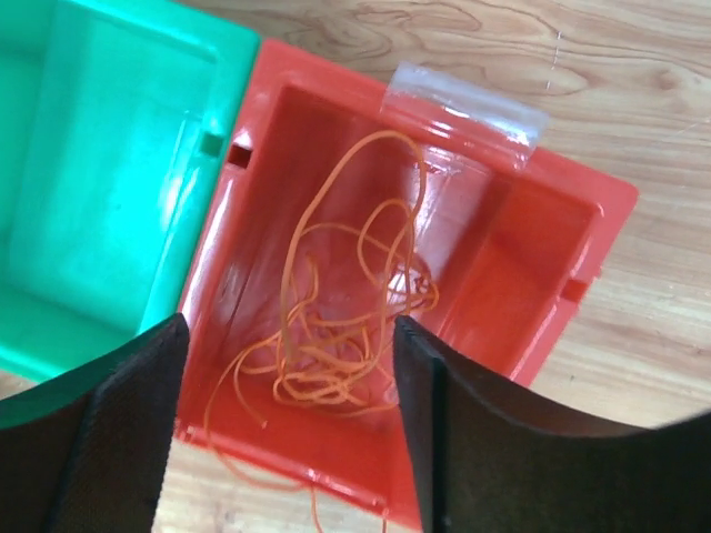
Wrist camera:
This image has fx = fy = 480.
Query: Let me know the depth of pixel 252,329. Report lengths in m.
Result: About 0.241 m from the camera.
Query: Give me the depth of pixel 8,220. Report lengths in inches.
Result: Pixel 8,220 sits about 8.7 in away.
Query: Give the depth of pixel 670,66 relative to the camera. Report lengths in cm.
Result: Somewhere near 20.9 cm.
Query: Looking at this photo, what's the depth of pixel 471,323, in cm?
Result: I'd estimate 20.7 cm.
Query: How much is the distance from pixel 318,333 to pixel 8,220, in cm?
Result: Close to 16.4 cm.
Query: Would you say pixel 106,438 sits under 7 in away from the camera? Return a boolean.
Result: true
